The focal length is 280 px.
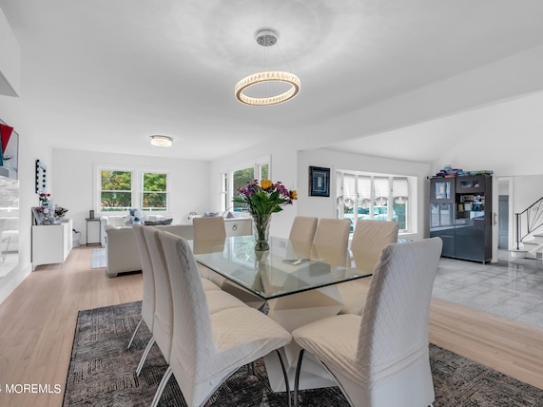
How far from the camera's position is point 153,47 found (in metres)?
2.34

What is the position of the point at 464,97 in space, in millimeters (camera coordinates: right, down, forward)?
(1981, -1088, 2837)

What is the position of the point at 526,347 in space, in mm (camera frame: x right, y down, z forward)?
(2011, 1137, 2183)

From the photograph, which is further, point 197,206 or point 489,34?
point 197,206

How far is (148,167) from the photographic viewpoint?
797cm

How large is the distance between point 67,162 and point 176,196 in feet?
9.14

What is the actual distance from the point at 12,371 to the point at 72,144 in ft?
18.9

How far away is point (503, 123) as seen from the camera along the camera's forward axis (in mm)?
5320

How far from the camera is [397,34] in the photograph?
2185mm

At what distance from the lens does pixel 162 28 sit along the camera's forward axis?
209 cm

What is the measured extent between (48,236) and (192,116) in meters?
3.05

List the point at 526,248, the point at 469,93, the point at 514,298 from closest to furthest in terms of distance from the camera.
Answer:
1. the point at 469,93
2. the point at 514,298
3. the point at 526,248

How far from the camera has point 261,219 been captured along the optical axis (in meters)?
2.40

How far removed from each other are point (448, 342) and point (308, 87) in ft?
9.29

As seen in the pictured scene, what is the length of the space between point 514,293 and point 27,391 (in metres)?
4.94

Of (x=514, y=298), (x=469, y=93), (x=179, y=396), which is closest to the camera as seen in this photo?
(x=179, y=396)

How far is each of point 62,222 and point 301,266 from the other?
5.27 meters

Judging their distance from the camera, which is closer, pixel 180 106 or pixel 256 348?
pixel 256 348

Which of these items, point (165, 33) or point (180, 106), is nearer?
point (165, 33)

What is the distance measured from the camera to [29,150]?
4.35 metres

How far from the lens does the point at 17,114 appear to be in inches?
145

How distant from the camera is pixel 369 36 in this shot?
2204 millimetres

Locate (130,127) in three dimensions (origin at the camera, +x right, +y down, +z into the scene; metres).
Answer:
(-2.48, -1.33, 4.87)
